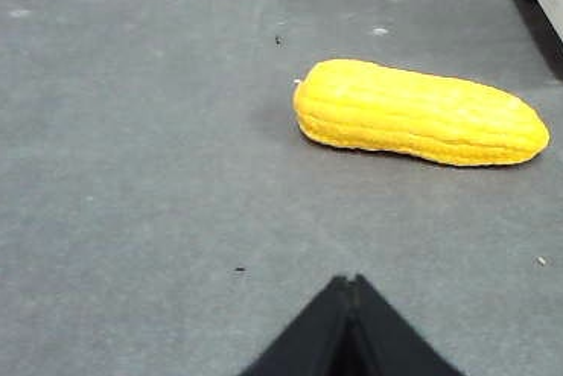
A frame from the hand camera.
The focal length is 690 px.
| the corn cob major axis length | 14 centimeters. |
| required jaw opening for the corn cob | 4 centimeters. |
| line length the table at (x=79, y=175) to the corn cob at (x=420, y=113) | 18 centimeters. |
